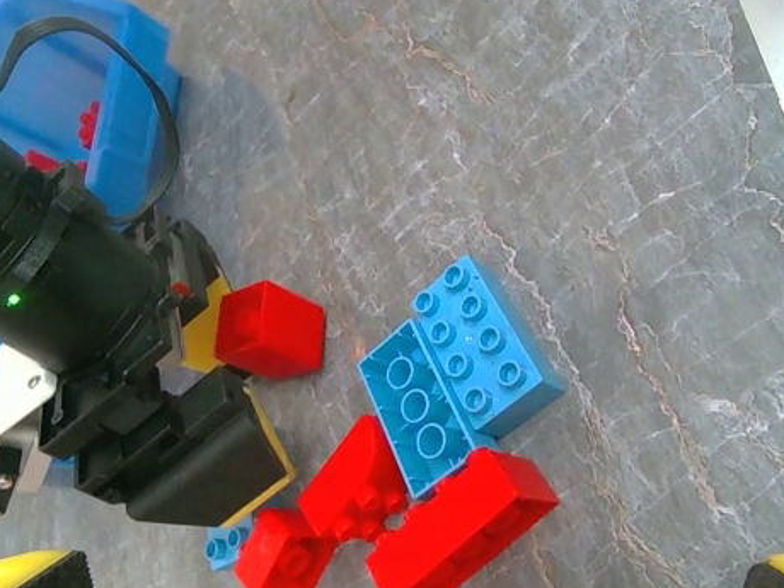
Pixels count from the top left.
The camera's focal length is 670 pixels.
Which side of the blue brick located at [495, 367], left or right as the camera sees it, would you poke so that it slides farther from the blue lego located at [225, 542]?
Left.
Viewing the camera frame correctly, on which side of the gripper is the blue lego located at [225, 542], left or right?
Left.
